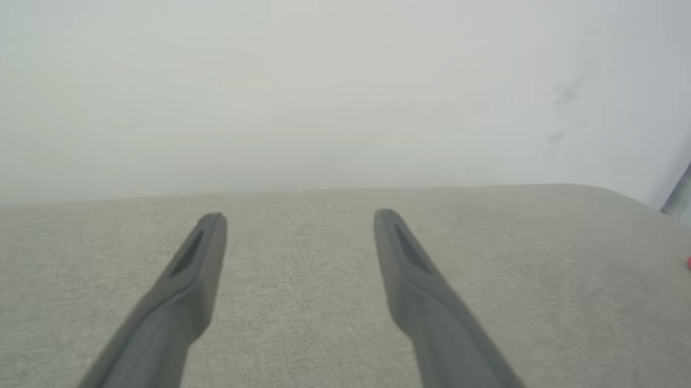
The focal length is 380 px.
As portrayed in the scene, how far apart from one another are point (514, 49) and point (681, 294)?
452 millimetres

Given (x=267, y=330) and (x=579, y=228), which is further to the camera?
(x=579, y=228)

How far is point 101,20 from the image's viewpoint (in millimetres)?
428

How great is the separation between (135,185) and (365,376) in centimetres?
46.6

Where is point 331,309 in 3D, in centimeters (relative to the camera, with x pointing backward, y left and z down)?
(-26.8, 1.0, 8.2)

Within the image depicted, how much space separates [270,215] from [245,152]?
0.234 meters

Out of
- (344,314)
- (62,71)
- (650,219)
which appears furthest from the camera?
(650,219)

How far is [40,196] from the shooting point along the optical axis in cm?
49.7

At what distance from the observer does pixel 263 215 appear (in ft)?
1.211

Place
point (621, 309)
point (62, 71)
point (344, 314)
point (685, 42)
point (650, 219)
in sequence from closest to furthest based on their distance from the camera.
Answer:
point (344, 314) < point (621, 309) < point (62, 71) < point (650, 219) < point (685, 42)

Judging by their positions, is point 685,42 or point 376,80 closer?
point 376,80

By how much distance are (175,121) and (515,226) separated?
459 mm

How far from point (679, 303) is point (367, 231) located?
0.952ft

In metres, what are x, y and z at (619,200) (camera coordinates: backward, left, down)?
(-0.548, -0.386, 0.008)

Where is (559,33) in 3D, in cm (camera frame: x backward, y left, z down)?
(-67.1, -37.2, -28.1)

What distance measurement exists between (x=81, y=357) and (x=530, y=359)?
28.3 centimetres

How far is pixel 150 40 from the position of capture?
1.497 feet

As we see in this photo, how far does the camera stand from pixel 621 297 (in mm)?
339

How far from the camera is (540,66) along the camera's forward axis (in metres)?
0.691

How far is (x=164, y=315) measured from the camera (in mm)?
67

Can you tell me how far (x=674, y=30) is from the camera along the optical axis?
75.8 cm

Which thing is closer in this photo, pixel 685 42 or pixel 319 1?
pixel 319 1

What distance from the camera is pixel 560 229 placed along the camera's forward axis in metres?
0.433
